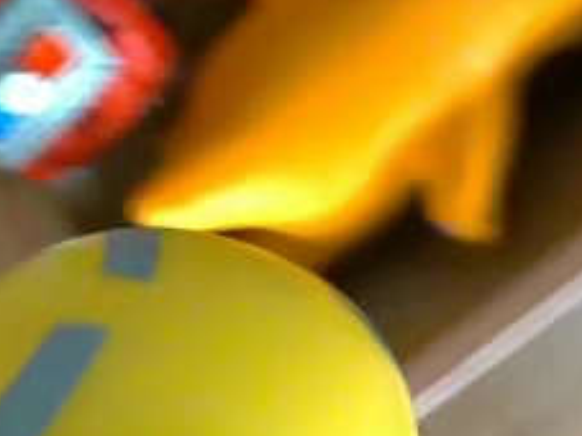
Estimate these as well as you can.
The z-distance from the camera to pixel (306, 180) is 20.6 cm.
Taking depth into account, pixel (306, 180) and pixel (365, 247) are 4.9 cm apart.
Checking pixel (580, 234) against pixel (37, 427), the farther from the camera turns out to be pixel (580, 234).
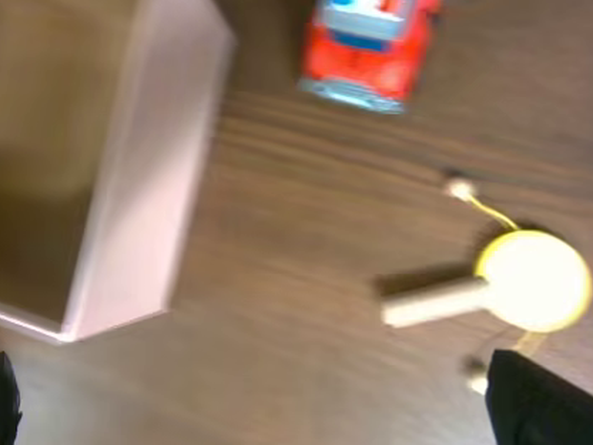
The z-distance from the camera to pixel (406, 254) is 27.6 cm.
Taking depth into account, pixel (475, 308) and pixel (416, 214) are 6.0 cm apart.
